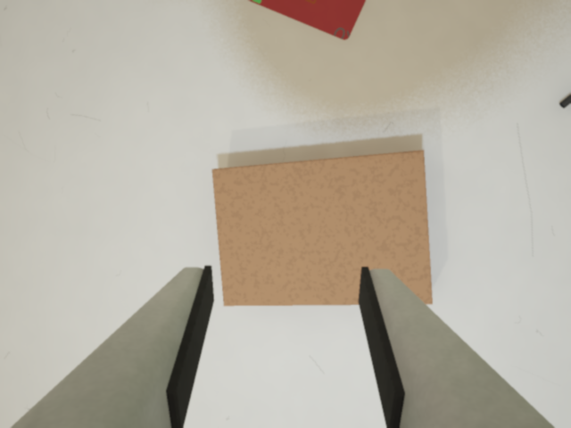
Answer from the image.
Query: Depth-wise, the box at (321, 228) or the surface at (232, 362): which comes first?
Result: box at (321, 228)
Query: Distance from the surface at (364, 122) to the box at (321, 228)? (Unit: cm) Just the number.
Result: 7.7
Query: Camera-to-surface at (86, 53) range? (Unit: cm) Just the number.
Result: 34.7
Query: What distance is the surface at (364, 122) from the camera at? (Unit: cm) Just the number.
Result: 30.0
Query: Say how far the surface at (350, 211) is from the surface at (519, 161). (Unit: cm) Just the number.
Result: 10.8
Query: Camera distance of the surface at (330, 391)? (Unit: cm) Just the number.
Result: 32.1
Query: Please tell me the depth of the surface at (350, 211) as seen from the camera. (Unit: cm) Just the number.
Result: 28.0
Query: If I drew a straight line from the surface at (226, 297) to the surface at (330, 391), how long would it be? (Unit: cm) Just the number.
Result: 10.1
